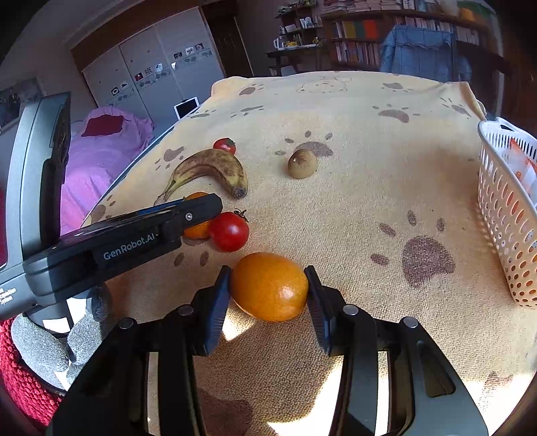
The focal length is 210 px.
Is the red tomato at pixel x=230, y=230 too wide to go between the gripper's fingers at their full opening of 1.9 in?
no
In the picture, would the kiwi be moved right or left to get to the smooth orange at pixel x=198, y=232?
left
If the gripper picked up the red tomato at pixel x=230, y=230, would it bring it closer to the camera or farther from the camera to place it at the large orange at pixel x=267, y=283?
closer
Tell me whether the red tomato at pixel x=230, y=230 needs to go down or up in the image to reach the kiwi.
up
